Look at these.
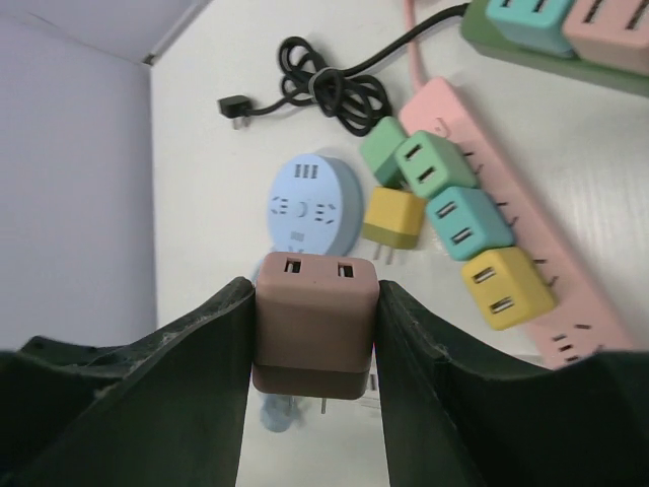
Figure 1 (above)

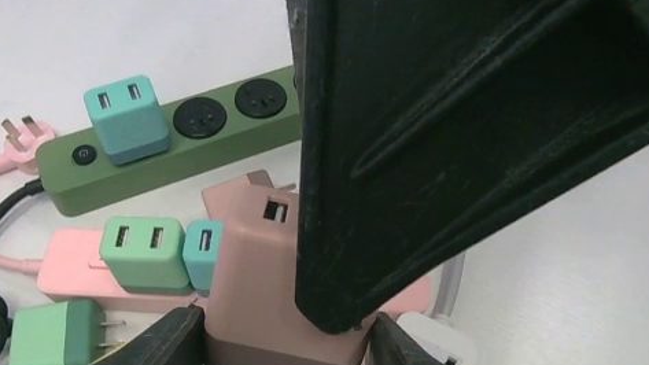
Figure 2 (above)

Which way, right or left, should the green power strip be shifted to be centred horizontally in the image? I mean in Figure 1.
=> Left.
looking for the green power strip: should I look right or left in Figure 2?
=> Left.
